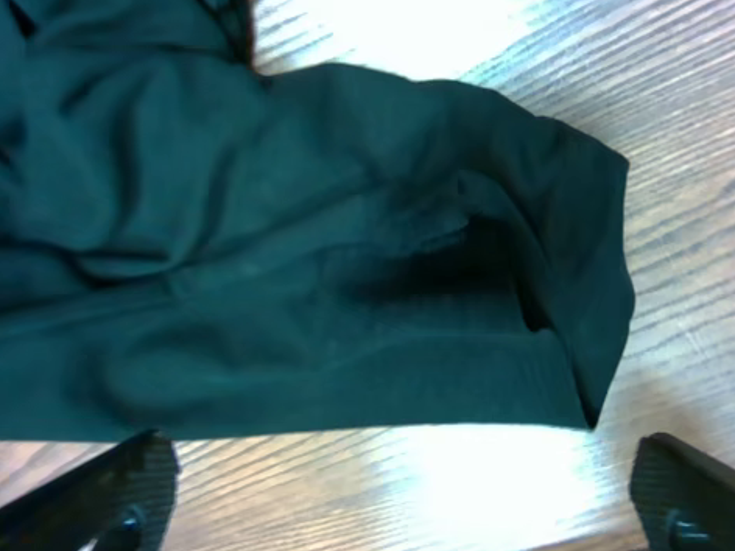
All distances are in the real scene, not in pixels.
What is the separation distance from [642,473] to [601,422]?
19.7 centimetres

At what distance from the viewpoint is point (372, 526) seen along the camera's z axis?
0.32 meters

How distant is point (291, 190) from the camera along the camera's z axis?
0.23m

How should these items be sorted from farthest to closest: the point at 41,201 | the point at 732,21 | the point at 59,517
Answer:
the point at 41,201 > the point at 732,21 > the point at 59,517

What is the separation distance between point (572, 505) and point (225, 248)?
24.3 cm

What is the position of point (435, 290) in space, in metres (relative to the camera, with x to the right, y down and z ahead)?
(0.030, 0.006, 0.220)

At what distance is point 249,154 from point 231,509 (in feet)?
0.80

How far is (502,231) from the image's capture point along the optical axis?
20.8 centimetres

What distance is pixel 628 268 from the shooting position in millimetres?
235

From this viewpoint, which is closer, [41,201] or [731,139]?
[731,139]

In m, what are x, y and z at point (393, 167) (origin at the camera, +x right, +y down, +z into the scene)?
(0.012, -0.048, 0.225)

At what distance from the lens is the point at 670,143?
21.2cm

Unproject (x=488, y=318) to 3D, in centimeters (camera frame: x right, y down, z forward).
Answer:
(5.1, 1.8, 21.1)

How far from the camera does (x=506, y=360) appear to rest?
9.31 inches

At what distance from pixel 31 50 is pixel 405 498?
29.4 cm

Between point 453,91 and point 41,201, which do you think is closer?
point 453,91

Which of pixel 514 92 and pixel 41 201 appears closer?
pixel 514 92

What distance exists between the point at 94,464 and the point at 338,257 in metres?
0.17

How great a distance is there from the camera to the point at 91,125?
0.21 metres

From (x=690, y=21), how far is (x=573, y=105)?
54 millimetres

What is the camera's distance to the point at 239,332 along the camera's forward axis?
268 millimetres

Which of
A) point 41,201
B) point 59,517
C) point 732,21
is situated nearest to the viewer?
point 59,517

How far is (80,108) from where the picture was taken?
211mm
